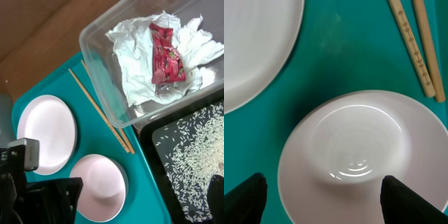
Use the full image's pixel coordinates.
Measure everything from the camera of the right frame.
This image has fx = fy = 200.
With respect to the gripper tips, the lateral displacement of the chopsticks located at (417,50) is 73 mm right.
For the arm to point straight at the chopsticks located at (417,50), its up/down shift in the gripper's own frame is 46 mm up.
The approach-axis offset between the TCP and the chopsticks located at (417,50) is 92 mm.
